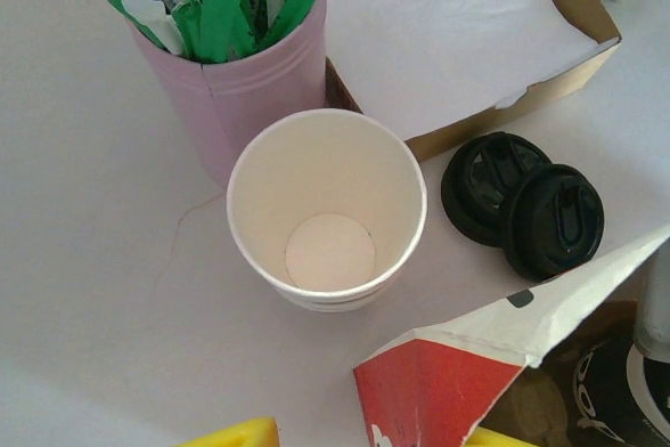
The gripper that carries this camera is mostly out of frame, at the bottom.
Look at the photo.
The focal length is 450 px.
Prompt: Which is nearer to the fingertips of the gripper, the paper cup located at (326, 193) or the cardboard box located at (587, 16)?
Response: The paper cup

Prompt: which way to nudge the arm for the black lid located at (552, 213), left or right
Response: Right

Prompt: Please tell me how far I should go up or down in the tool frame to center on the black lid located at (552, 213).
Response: Down by 2.6 cm

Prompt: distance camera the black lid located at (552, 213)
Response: 31.2 cm

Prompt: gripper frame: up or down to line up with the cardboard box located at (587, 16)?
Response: Up

